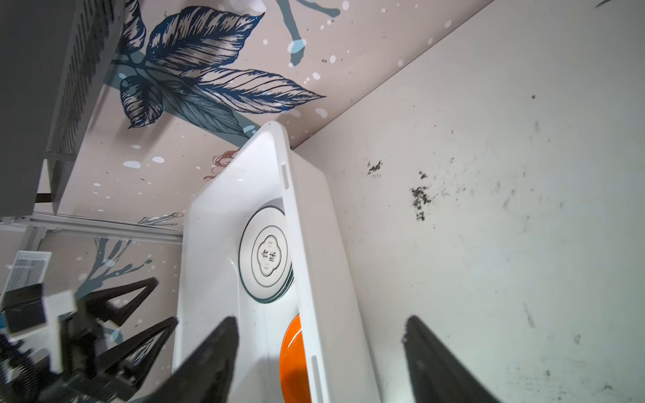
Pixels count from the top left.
Depth-wise, of the orange plate seen at [291, 359] and the point at [237, 30], the nearer is the point at [237, 30].
The estimated depth of the point at [186, 47] from the camera is 33 cm.
The point at [243, 154] sits 39 cm from the camera.
